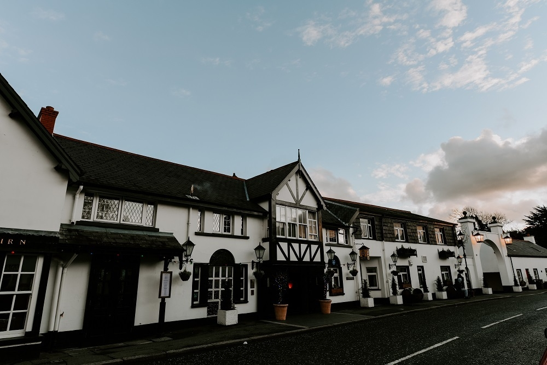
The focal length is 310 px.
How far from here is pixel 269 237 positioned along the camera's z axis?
16.8m

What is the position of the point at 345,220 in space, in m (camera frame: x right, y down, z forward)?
(5.34, 2.80, 22.80)

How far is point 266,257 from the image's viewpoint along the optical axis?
1694 cm

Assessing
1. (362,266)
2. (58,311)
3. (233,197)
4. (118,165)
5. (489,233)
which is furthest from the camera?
(489,233)

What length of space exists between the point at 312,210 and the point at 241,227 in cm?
511

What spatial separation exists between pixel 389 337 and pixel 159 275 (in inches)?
364

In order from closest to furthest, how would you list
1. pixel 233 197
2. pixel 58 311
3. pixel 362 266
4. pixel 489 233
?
pixel 58 311 → pixel 233 197 → pixel 362 266 → pixel 489 233

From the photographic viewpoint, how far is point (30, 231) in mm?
9664

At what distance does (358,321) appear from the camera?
1491 cm

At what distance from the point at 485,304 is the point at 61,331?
78.7ft

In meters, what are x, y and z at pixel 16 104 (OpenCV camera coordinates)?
(-8.18, -2.47, 9.86)

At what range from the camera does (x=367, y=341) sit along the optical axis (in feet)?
33.9

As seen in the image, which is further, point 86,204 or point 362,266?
point 362,266

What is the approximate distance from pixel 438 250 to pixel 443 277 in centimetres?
236

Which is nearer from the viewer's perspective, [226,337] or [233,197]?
[226,337]

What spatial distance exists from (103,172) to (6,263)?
516cm

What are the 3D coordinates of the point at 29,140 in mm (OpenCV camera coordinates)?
(-8004, -1374, 10164)

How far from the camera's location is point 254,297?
53.1 feet

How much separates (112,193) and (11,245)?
406 cm

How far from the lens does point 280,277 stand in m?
16.3

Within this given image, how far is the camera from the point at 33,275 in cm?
952

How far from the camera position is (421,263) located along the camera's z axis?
26.1m

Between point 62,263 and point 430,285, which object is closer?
point 62,263
